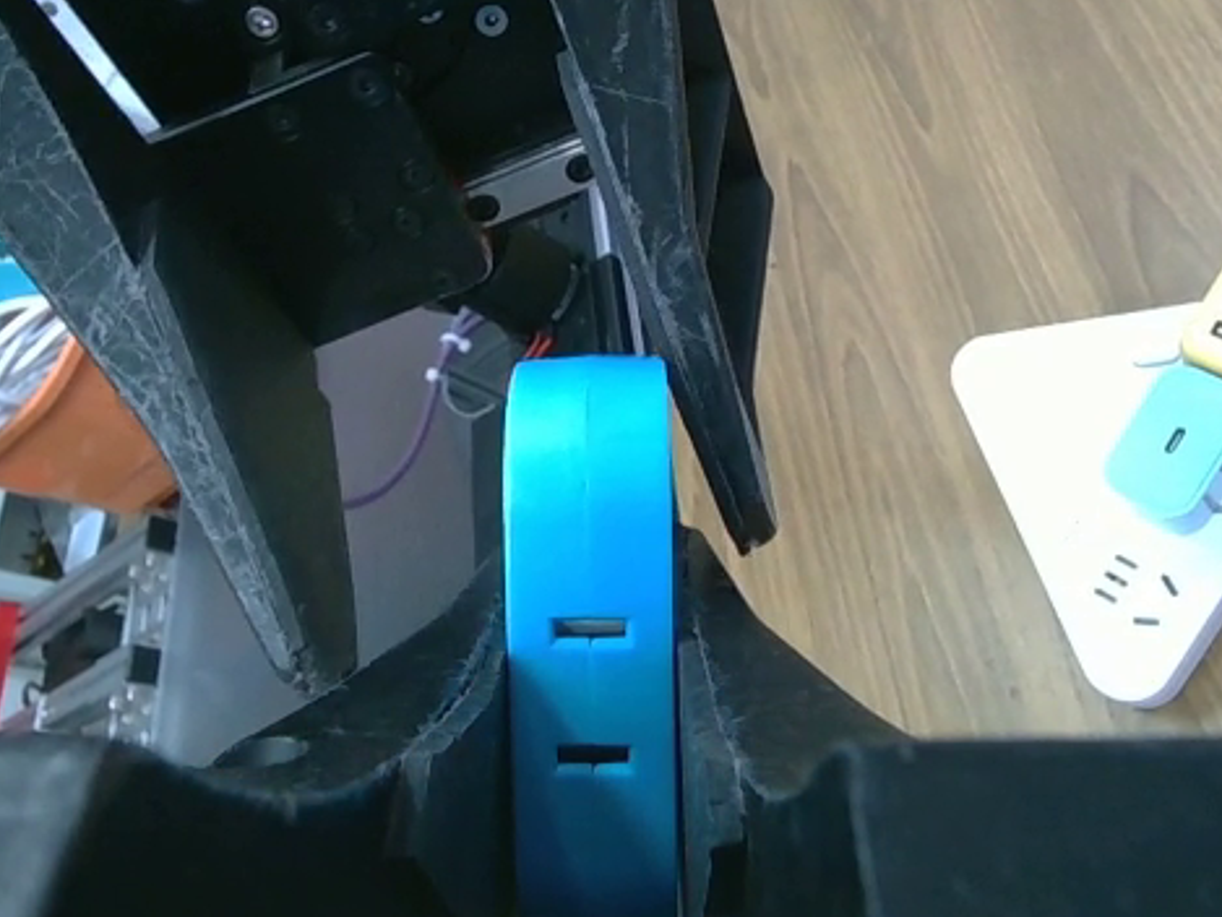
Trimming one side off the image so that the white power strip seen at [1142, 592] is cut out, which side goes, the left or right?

right

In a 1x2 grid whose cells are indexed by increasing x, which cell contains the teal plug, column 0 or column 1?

column 1

